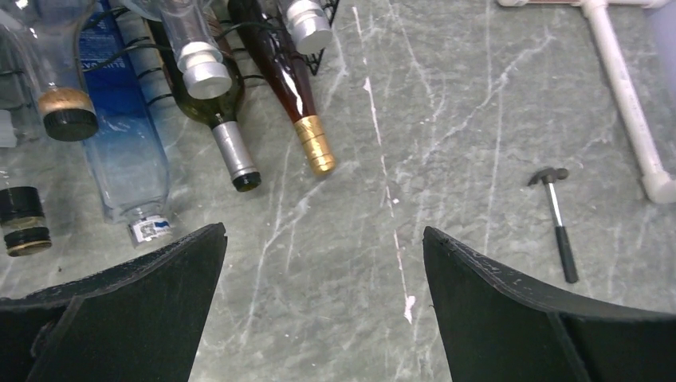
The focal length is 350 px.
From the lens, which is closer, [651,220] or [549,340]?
[549,340]

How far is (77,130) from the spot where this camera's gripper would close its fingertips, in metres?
0.192

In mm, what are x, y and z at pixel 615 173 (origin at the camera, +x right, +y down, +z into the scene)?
(454, -31, 555)

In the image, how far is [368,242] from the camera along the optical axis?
426mm

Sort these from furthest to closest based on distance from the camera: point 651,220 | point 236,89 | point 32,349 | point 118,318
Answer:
point 651,220, point 236,89, point 118,318, point 32,349

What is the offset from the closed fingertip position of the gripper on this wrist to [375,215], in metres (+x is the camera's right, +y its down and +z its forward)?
(0.054, 0.011, 0.286)

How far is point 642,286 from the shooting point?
1.711 feet

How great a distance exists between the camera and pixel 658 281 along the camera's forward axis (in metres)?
0.532

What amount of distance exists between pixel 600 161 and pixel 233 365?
2.026 feet

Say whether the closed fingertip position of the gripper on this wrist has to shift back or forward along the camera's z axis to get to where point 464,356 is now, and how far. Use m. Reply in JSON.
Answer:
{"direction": "back", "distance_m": 0.048}

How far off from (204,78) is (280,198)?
7.38 inches

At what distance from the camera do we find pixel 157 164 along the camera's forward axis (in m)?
0.311

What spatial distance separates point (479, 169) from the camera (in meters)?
0.490

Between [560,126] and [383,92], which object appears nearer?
[383,92]

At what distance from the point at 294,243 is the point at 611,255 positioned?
48.3cm

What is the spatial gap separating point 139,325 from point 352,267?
13.39 inches

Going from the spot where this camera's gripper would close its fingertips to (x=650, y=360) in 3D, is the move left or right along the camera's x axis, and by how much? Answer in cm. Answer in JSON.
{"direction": "right", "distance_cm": 4.7}

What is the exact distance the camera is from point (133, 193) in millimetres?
297

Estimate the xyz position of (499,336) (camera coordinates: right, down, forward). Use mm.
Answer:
(38, 33, 79)

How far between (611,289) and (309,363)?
45.9cm

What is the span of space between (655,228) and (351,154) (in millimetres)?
522

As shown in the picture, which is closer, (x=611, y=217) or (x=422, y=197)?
(x=422, y=197)

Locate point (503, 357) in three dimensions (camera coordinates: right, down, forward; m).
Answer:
(0.037, 0.037, 0.077)

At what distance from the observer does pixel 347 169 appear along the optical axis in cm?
43.9

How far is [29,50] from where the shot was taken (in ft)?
0.746

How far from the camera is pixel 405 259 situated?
434mm

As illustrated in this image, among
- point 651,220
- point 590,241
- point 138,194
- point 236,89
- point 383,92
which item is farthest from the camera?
point 651,220
